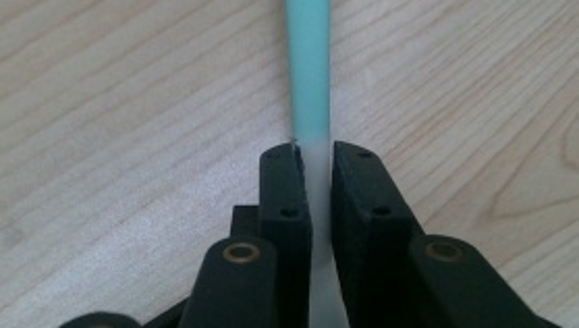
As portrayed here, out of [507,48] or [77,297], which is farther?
[507,48]

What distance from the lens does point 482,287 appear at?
0.063 m

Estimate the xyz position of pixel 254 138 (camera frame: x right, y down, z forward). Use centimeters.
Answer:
(-1.0, -0.8, 13.1)

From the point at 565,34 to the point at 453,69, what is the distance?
0.038 metres

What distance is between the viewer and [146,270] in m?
0.123

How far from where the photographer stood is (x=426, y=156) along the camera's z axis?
0.133 meters

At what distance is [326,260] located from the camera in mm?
100

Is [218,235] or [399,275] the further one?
[218,235]

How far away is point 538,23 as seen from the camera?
0.143m

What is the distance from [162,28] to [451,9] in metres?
0.090

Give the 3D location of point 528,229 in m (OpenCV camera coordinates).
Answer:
(0.067, 0.018, 0.130)

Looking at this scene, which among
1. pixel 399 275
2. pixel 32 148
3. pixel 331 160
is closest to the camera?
pixel 399 275

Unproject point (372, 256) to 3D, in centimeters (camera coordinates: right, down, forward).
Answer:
(1.4, 1.5, 7.7)

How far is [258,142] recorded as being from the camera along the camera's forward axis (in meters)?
0.131

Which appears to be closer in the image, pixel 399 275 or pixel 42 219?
pixel 399 275

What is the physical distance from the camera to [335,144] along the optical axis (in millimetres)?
104

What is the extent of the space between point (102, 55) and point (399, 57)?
0.297ft

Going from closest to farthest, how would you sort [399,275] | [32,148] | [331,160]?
1. [399,275]
2. [331,160]
3. [32,148]

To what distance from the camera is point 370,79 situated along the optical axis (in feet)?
0.448

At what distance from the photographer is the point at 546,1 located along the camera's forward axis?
0.145 metres

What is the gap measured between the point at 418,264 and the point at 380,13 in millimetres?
96

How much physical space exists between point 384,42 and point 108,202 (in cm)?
9.5

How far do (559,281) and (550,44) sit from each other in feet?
0.233
